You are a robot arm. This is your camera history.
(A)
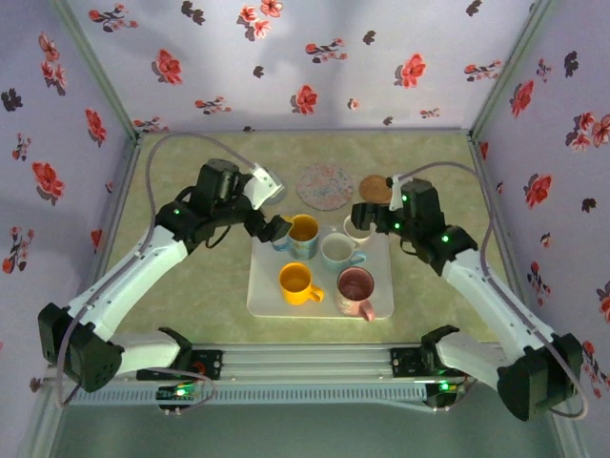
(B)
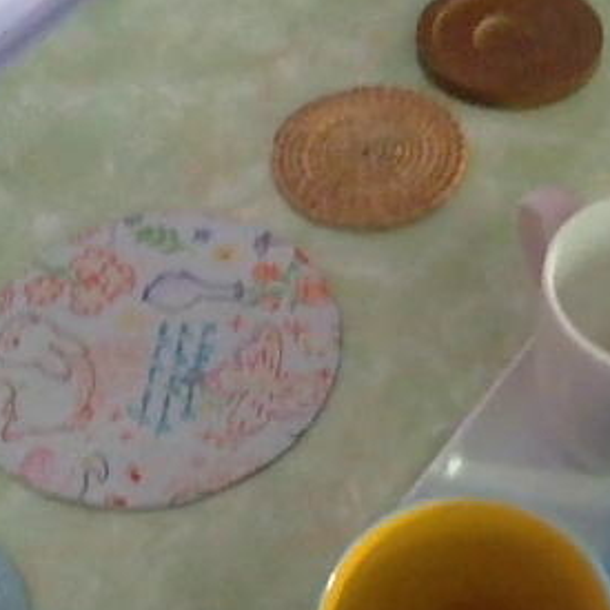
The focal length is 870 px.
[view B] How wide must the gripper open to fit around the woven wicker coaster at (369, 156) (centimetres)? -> 10.8
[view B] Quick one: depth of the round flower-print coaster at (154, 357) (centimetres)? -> 42.2
